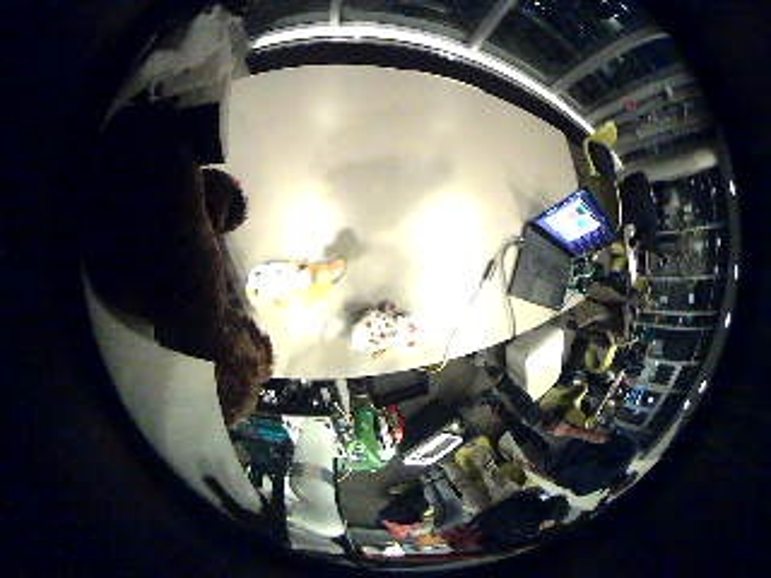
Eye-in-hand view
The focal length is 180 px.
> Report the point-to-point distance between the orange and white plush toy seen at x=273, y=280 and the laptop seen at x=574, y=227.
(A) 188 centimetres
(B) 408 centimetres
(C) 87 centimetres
C
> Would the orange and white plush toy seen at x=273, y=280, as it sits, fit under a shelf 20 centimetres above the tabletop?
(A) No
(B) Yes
B
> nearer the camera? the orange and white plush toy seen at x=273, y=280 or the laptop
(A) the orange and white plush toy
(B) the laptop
A
